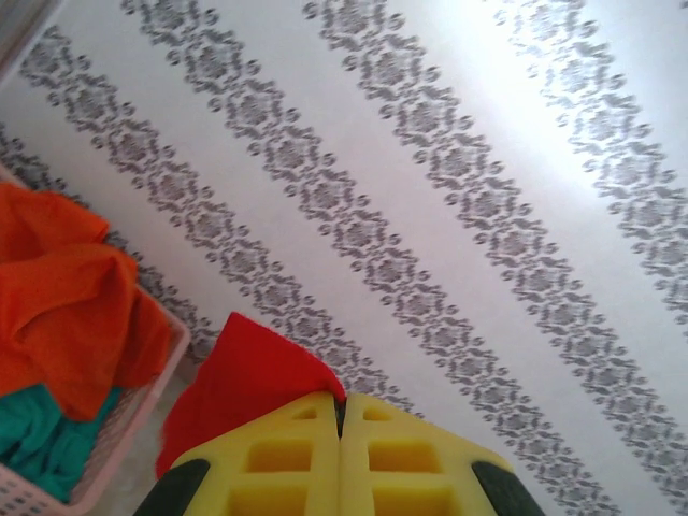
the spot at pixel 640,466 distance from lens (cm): 60.8
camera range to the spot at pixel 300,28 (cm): 41.1
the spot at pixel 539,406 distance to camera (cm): 58.0
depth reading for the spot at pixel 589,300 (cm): 50.8
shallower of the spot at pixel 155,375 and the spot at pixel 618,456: spot at pixel 155,375
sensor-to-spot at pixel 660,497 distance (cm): 62.8
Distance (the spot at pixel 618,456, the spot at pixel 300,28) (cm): 70.1
